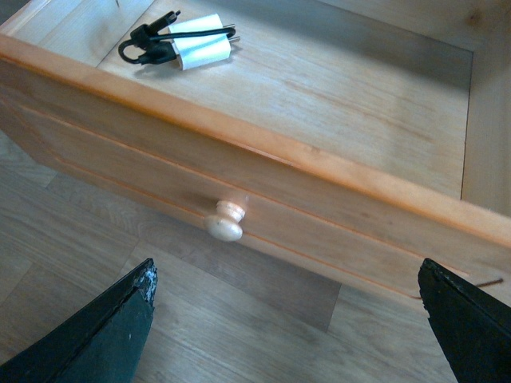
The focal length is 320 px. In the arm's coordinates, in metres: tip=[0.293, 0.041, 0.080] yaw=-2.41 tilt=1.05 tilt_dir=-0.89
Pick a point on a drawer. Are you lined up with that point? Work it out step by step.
Drawer: pixel (319, 203)
Spot straight below the gripper: (236, 350)
Offset right in the picture ≈ 0.025 m
Offset up in the picture ≈ 0.042 m
Picture right, in the arm's axes = (cos(yaw), sin(yaw)) = (cos(-2.41), sin(-2.41)) = (-0.744, -0.668)
Picture up, in the arm's axes = (-sin(yaw), cos(yaw)) = (0.668, -0.744)
Move = offset right · picture right + offset up · picture up = 0.025 · (-0.744, -0.668) + 0.042 · (0.668, -0.744) = (0.009, -0.048) m
Goal = tip + move = (0.293, 0.041) + (0.009, -0.048) = (0.302, -0.007) m
Distance to move = √(0.009² + (-0.048)²) = 0.049 m
Lined up (within 0.02 m)? 0.049 ≥ 0.02, so no
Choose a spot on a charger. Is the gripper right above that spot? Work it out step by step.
Charger: pixel (200, 46)
Spot straight below the gripper: (236, 350)
Offset right in the picture ≈ -0.051 m
Offset up in the picture ≈ 0.215 m
Picture right, in the arm's axes = (cos(yaw), sin(yaw)) = (cos(-2.41), sin(-2.41)) = (-0.744, -0.668)
Picture up, in the arm's axes = (-sin(yaw), cos(yaw)) = (0.668, -0.744)
Move = offset right · picture right + offset up · picture up = -0.051 · (-0.744, -0.668) + 0.215 · (0.668, -0.744) = (0.182, -0.126) m
Goal = tip + move = (0.293, 0.041) + (0.182, -0.126) = (0.475, -0.085) m
Distance to move = √(0.182² + (-0.126)²) = 0.221 m
Lined up (within 0.02 m)? 0.221 ≥ 0.02, so no
